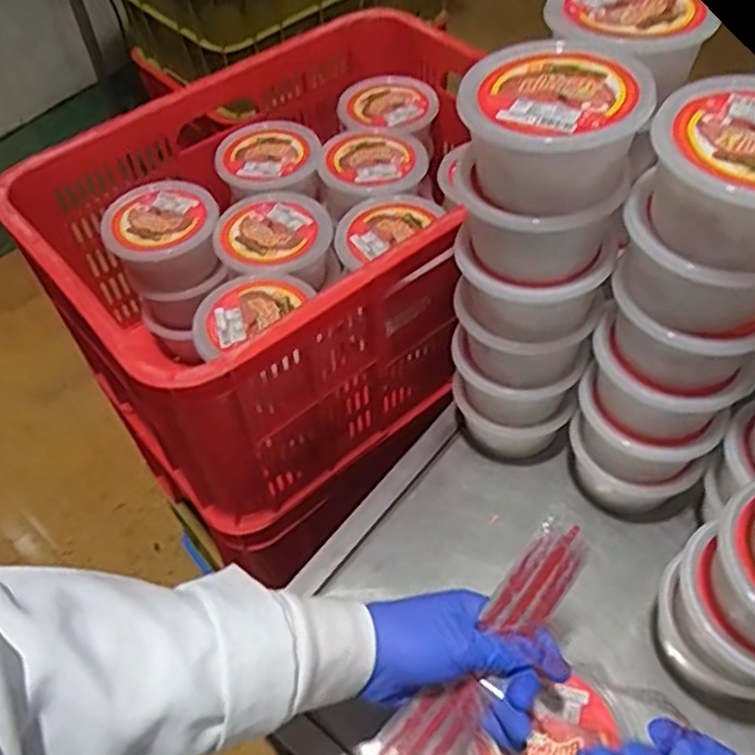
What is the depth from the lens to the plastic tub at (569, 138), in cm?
47.0
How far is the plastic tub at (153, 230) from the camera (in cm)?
76.4
